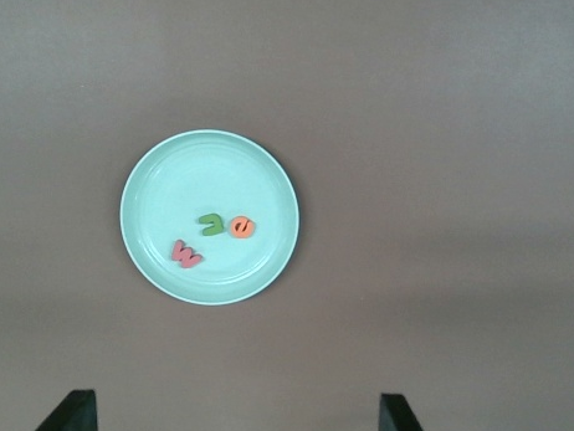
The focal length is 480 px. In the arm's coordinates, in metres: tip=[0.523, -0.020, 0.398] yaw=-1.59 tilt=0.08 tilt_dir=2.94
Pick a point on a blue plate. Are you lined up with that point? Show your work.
Blue plate: at (198, 174)
Going straight down, the gripper lands at: (266, 213)
Error right in the picture ~ -0.076 m
Error up in the picture ~ 0.046 m
Picture right, in the arm's axes = (cos(yaw), sin(yaw)) = (cos(-1.59), sin(-1.59)) = (-0.019, -1.000)
Picture up, in the arm's axes = (-sin(yaw), cos(yaw)) = (1.000, -0.019)
Move = error right * picture right + error up * picture up = -0.076 * (-0.019, -1.000) + 0.046 * (1.000, -0.019) = (0.047, 0.075) m
Target = tip + move = (0.523, -0.020) + (0.047, 0.075) = (0.570, 0.055) m
Distance to move = sqrt(0.047**2 + 0.075**2) = 0.089 m
Lined up (within 0.02 m)? 0.089 >= 0.02, so no
